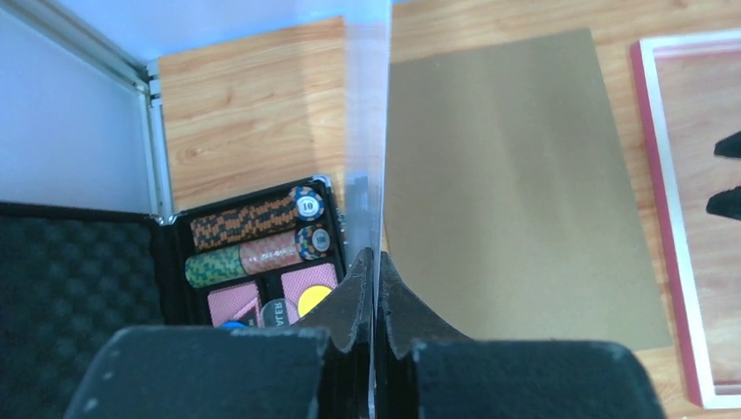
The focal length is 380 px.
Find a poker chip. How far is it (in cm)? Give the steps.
Location: (309, 202)
Edge pixels: (302, 186), (314, 220)
Apparent span = √((314 − 302)² + (220 − 186)²) = 36 px
True span ≈ 4.3 cm
Distance = focal length × true span / apparent span = 380 × 4.3 / 36 = 45.4 cm
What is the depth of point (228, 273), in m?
0.440
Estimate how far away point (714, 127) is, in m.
0.460
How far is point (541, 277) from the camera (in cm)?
45.1
